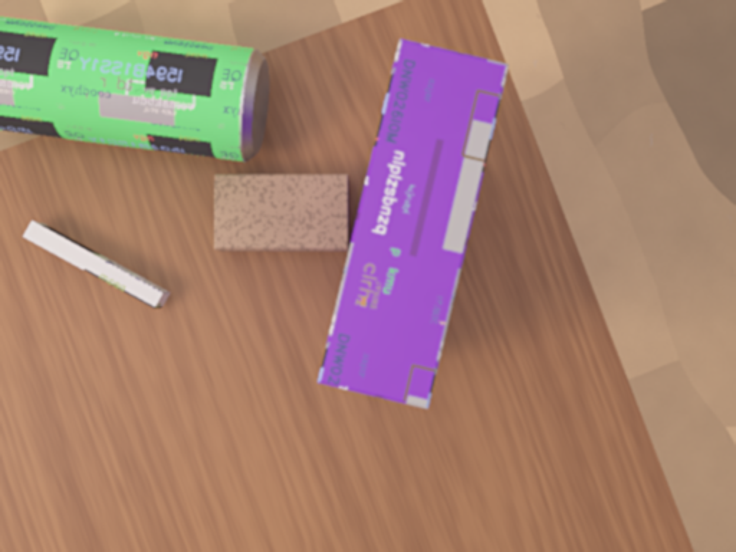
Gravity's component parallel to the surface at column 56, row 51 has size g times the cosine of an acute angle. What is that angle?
72°.

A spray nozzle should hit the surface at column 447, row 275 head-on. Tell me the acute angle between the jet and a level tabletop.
89°.

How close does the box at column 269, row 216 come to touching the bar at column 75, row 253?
3.3 centimeters.

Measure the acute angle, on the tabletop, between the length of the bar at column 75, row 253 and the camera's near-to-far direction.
62°.

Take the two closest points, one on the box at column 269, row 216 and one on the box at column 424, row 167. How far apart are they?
0.6 centimeters.

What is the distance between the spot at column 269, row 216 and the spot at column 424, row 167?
15.2 centimeters.

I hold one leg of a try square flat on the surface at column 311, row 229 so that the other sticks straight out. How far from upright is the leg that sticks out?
0°.

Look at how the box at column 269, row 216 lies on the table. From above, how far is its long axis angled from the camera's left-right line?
0°.

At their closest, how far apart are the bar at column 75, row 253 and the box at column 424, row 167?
8.9 centimeters.

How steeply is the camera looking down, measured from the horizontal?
88°.

